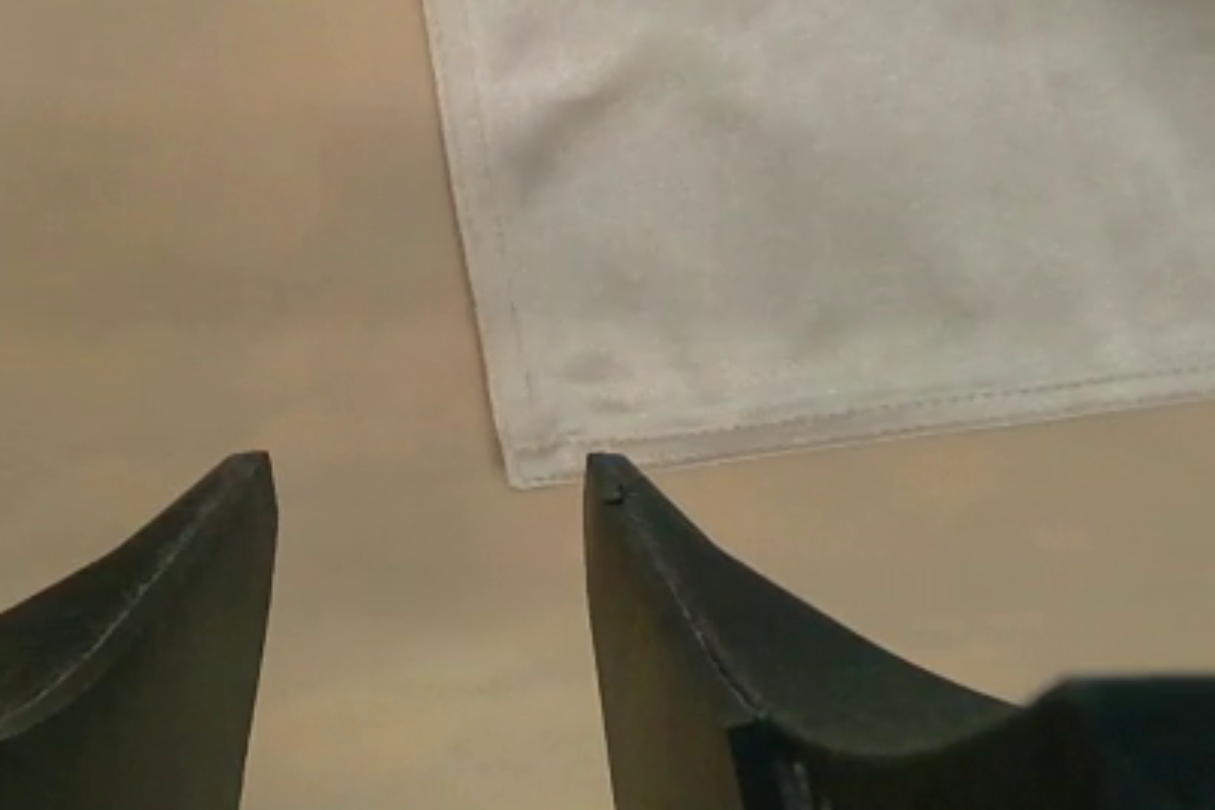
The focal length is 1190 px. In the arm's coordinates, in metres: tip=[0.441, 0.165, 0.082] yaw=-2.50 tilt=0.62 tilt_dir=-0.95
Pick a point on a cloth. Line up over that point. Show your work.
Cloth: at (911, 77)
Spot straight below the gripper: (434, 348)
Offset right in the picture ≈ 0.081 m
Offset up in the picture ≈ 0.047 m
Picture right, in the arm's axes = (cos(yaw), sin(yaw)) = (cos(-2.50), sin(-2.50)) = (-0.801, -0.598)
Picture up, in the arm's axes = (-sin(yaw), cos(yaw)) = (0.598, -0.801)
Move = offset right · picture right + offset up · picture up = 0.081 · (-0.801, -0.598) + 0.047 · (0.598, -0.801) = (-0.037, -0.086) m
Goal = tip + move = (0.441, 0.165) + (-0.037, -0.086) = (0.404, 0.079) m
Distance to move = √((-0.037)² + (-0.086)²) = 0.094 m
Already lined up (within 0.02 m)? 0.094 ≥ 0.02, so no
